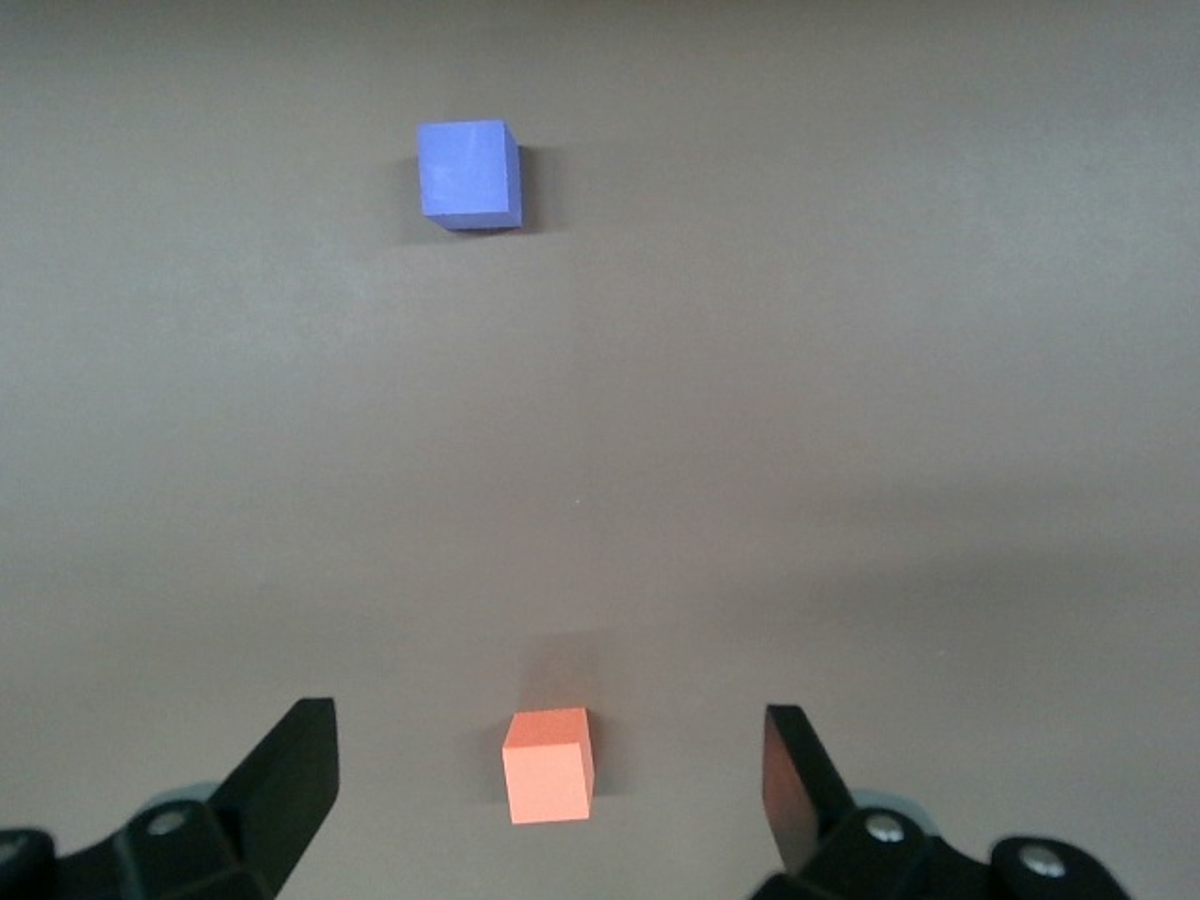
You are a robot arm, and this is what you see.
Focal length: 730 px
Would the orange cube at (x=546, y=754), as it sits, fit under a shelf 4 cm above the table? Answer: nope
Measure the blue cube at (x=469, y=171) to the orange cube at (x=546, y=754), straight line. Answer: 42.8 cm
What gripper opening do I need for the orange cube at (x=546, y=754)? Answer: 6.6 cm
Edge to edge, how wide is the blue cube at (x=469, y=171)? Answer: 6.6 cm
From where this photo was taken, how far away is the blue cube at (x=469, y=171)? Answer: 49.0 cm
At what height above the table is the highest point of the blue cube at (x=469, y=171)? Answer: 6.1 cm
